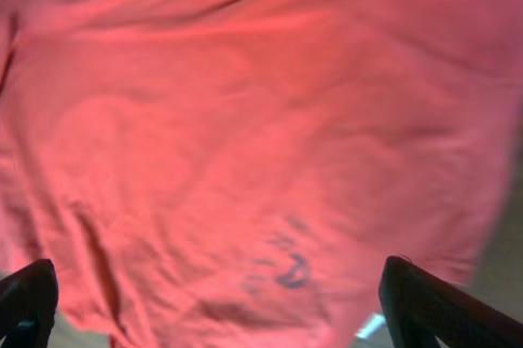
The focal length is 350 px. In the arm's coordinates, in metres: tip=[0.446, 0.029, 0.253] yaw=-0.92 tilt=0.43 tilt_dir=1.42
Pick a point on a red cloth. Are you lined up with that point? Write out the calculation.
Red cloth: pixel (226, 136)
Spot straight below the gripper: (298, 161)
Gap right in the image ≈ -0.073 m
Gap up in the image ≈ 0.023 m
Image right, in the arm's axes = (cos(yaw), sin(yaw)) = (cos(-0.92), sin(-0.92)) = (0.606, -0.796)
Image up, in the arm's axes = (-sin(yaw), cos(yaw)) = (0.796, 0.606)
Move = gap right × image right + gap up × image up = -0.073 × (0.606, -0.796) + 0.023 × (0.796, 0.606) = (-0.026, 0.072) m
Goal = tip + move = (0.446, 0.029) + (-0.026, 0.072) = (0.420, 0.101) m
Distance to move = √((-0.026)² + 0.072²) = 0.077 m
Lined up (within 0.02 m)? 0.077 ≥ 0.02, so no
